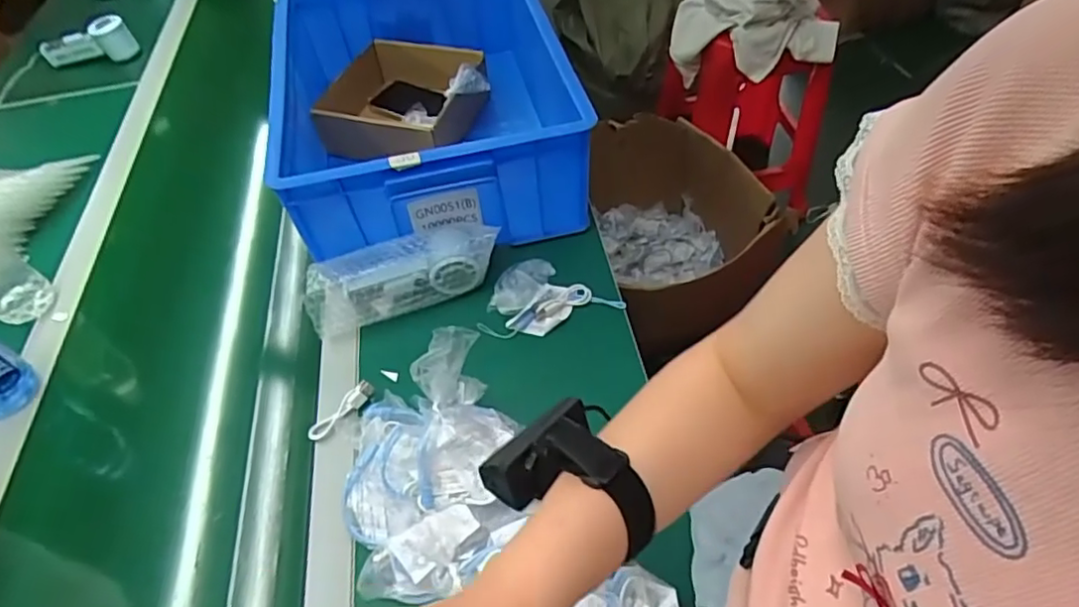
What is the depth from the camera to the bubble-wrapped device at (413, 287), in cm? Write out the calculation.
Edge pixels: (304, 305), (494, 247)
True size across the view ~ 22.5 cm
Size in pixels = sqrt((494 - 304)**2 + (305 - 247)**2) = 199 px
Focal length ~ 620 px
Distance from the camera = focal length * true size / size in pixels = 620 * 22.5 / 199 = 70.1 cm
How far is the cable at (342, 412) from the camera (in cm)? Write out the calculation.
Edge pixels: (311, 440), (370, 384)
True size across the view ~ 8.3 cm
Size in pixels = sqrt((370 - 311)**2 + (440 - 384)**2) = 81 px
Distance from the camera = focal length * true size / size in pixels = 620 * 8.3 / 81 = 63.5 cm
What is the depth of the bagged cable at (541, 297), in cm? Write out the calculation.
Edge pixels: (478, 328), (625, 304)
True size across the view ~ 17.1 cm
Size in pixels = sqrt((625 - 478)**2 + (328 - 304)**2) = 149 px
Distance from the camera = focal length * true size / size in pixels = 620 * 17.1 / 149 = 71.2 cm
